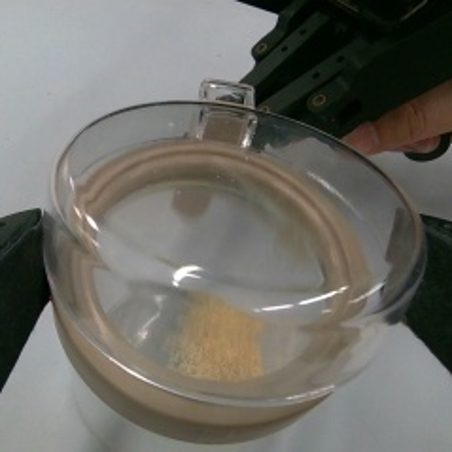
Input: The little pale grain width? Measure in mm.
Output: 15 millimeters wide.
Input: Need depth of the jar from the camera. Measure in mm.
Output: That's 91 millimeters.
Input: How far does the little pale grain lie from the point of view of this shot? Measure in mm.
Output: 78 millimeters.
